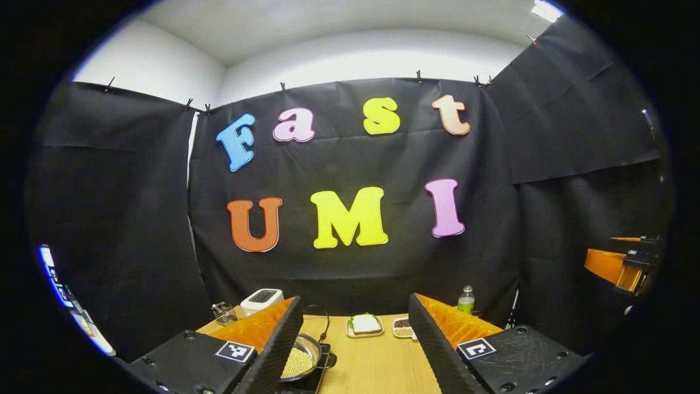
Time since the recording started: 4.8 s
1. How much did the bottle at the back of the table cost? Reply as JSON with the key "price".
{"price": "can't tell from the photo"}
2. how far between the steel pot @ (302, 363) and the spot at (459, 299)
around 56.4 cm
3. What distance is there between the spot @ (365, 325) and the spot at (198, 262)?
around 95.7 cm
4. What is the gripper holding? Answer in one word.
Nothing
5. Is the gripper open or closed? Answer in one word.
Open
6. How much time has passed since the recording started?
4.8 seconds have passed since the recording started.
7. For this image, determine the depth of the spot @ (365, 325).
around 67.0 cm
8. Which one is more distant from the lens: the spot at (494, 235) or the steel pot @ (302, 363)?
the spot at (494, 235)
